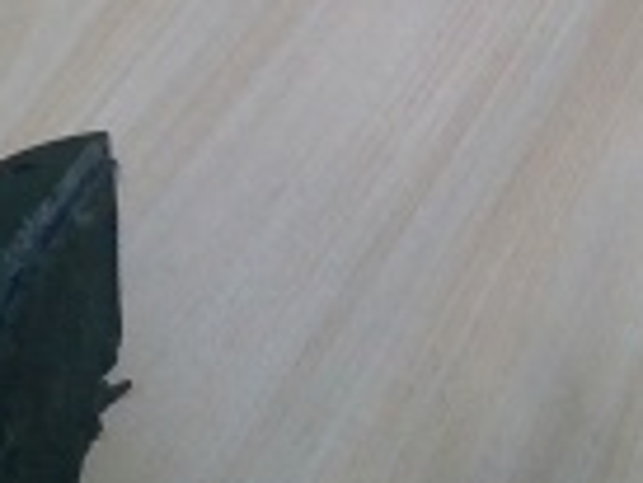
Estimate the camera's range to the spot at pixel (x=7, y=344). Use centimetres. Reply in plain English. Seen from the camera, the spot at pixel (x=7, y=344) lies at a depth of 7.4 centimetres.
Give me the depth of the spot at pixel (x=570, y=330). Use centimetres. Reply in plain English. Seen from the camera, the spot at pixel (x=570, y=330) lies at a depth of 15.9 centimetres.
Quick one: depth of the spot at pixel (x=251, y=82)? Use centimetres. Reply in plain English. The camera is separated from the spot at pixel (x=251, y=82) by 18.9 centimetres.
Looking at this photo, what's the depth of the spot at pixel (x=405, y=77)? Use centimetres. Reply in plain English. The spot at pixel (x=405, y=77) lies at roughly 18.7 centimetres from the camera.
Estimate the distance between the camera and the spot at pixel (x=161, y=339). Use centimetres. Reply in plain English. The camera sees the spot at pixel (x=161, y=339) at a depth of 16.2 centimetres.
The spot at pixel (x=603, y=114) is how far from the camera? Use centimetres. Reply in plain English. The distance from the camera to the spot at pixel (x=603, y=114) is 18.0 centimetres.
